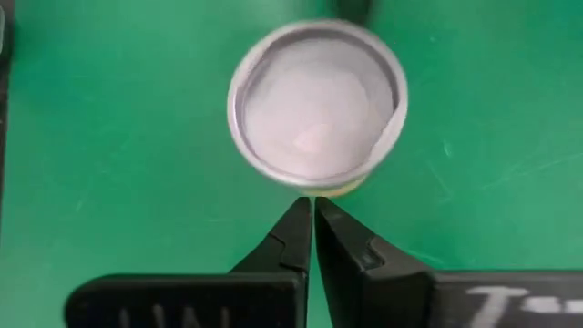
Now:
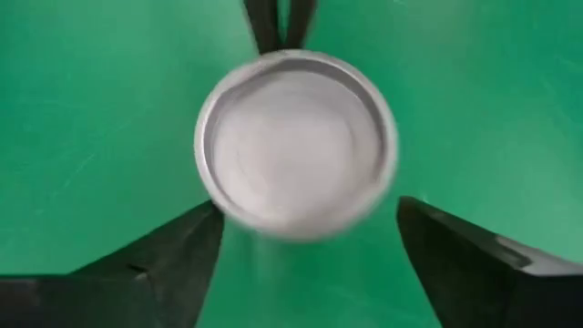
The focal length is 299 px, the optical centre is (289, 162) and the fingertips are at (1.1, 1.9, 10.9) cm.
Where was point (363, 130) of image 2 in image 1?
[376, 85]
